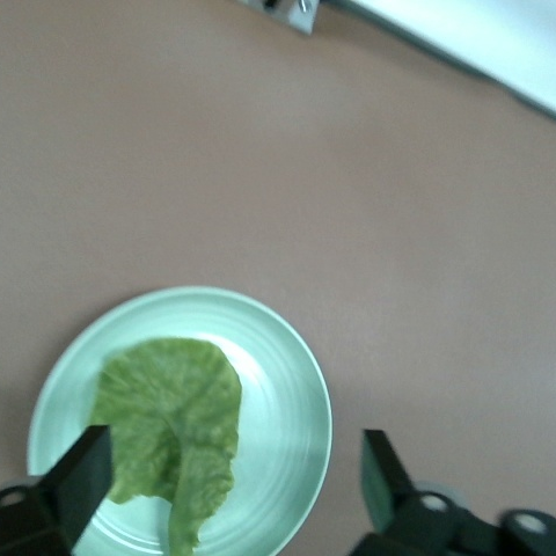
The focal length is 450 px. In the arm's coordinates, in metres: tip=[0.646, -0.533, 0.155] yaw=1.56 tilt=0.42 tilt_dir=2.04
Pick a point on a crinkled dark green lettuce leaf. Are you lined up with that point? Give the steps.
Crinkled dark green lettuce leaf: at (167, 400)
Going straight down, the gripper lands at: (170, 398)
Error right in the image ≈ -0.002 m
Error up in the image ≈ -0.001 m
Image right, in the arm's axes = (cos(yaw), sin(yaw)) = (cos(1.56), sin(1.56)) = (0.011, 1.000)
Image up, in the arm's axes = (-sin(yaw), cos(yaw)) = (-1.000, 0.011)
Move = error right * image right + error up * image up = -0.002 * (0.011, 1.000) + (-0.001) * (-1.000, 0.011) = (0.001, -0.002) m
New position = tip + move = (0.646, -0.533) + (0.001, -0.002) = (0.647, -0.535) m
Length of the move = sqrt(0.001^2 + (-0.002)^2) = 0.002 m
Lined up (within 0.02 m)? 0.002 < 0.02, so yes
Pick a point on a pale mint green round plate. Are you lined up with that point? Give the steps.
Pale mint green round plate: at (280, 462)
Going straight down, the gripper lands at: (170, 398)
Error right in the image ≈ 0.080 m
Error up in the image ≈ -0.051 m
Image right, in the arm's axes = (cos(yaw), sin(yaw)) = (cos(1.56), sin(1.56)) = (0.011, 1.000)
Image up, in the arm's axes = (-sin(yaw), cos(yaw)) = (-1.000, 0.011)
Move = error right * image right + error up * image up = 0.080 * (0.011, 1.000) + (-0.051) * (-1.000, 0.011) = (0.052, 0.079) m
New position = tip + move = (0.646, -0.533) + (0.052, 0.079) = (0.698, -0.454) m
Length of the move = sqrt(0.052^2 + 0.079^2) = 0.095 m
Lined up (within 0.02 m)? 0.095 >= 0.02, so no
